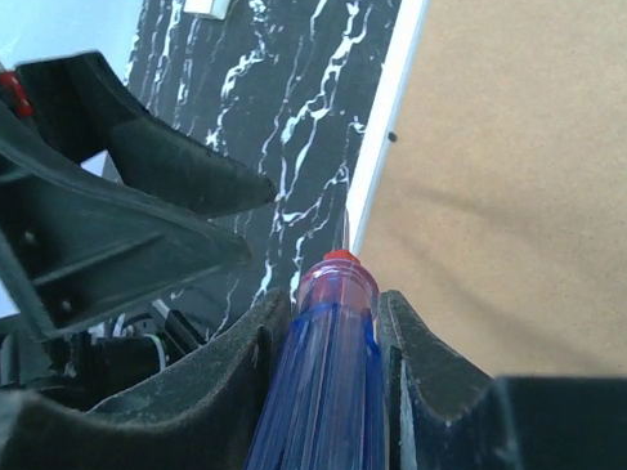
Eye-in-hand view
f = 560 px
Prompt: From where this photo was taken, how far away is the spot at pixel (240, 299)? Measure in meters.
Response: About 0.436 m

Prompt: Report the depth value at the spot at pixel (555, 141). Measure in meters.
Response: About 0.237 m

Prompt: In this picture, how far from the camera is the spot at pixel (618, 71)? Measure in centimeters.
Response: About 21.8 cm

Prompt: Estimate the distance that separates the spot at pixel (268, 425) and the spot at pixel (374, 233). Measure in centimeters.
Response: About 22.0 cm

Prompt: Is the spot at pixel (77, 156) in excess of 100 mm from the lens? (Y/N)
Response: Y

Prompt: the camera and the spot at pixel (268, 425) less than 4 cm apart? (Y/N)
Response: N

